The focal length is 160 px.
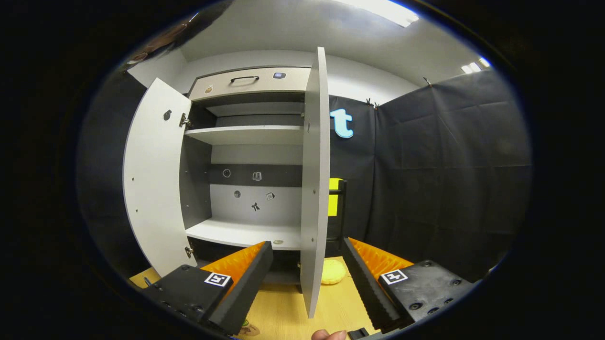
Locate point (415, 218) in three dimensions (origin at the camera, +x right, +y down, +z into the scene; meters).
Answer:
(0.701, 0.339, 0.721)

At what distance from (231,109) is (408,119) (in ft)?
3.656

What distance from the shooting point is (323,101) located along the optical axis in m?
0.222

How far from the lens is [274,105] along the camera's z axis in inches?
24.65

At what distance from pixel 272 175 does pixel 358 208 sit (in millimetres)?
754

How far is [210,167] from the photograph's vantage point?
2.384 ft

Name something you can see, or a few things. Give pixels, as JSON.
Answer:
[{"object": "ceiling panel", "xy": [375, 9]}]

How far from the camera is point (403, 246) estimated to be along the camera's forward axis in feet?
2.430

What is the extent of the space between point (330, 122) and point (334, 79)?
757 millimetres

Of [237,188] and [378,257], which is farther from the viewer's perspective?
[237,188]

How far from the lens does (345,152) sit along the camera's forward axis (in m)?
1.132

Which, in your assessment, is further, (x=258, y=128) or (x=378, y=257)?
(x=258, y=128)

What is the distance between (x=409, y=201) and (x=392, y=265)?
0.960 m

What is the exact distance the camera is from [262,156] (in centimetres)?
77.4

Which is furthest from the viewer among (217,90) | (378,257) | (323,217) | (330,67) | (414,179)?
(330,67)

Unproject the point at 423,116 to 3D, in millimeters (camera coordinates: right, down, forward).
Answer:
(784, -405, 710)

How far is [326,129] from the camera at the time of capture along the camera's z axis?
22.0 cm

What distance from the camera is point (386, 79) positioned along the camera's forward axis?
1587mm
